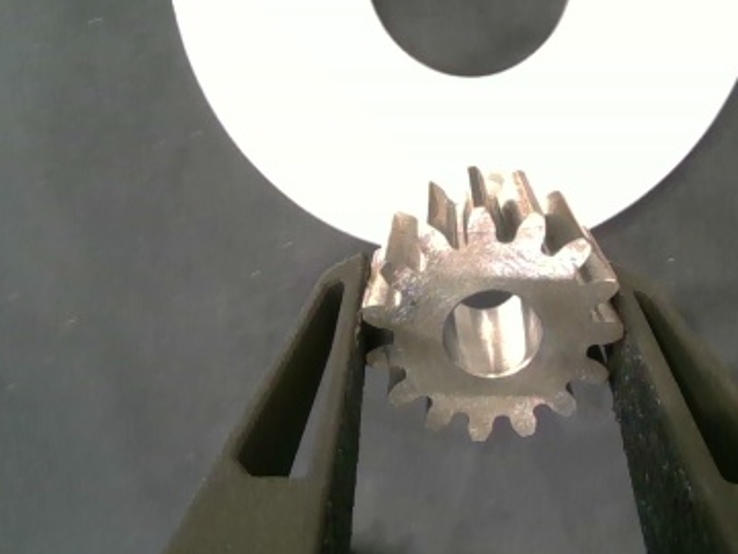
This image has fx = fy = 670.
- Is the white disc located at [285, 117] farther from the camera than the silver gear located at [488, 329], or is it the other way around?
- the white disc
- Is the point at [679, 550] farther from the camera than the point at [273, 214], or is it the other way around?
- the point at [273, 214]
- Is the point at [238, 341] farther from the camera than the point at [726, 29], or is it the other way around?
- the point at [238, 341]
- Depth to the point at [536, 456], please.
- approx. 7.5 in
- how far between the white disc located at [285, 117] and the silver gear located at [488, 329]
- approx. 3.4 in
- I'd like the distance from the camera to the point at [433, 105].
- approx. 6.6 in
- Depth of the point at [271, 103] from the viewer?
- approx. 6.7 in
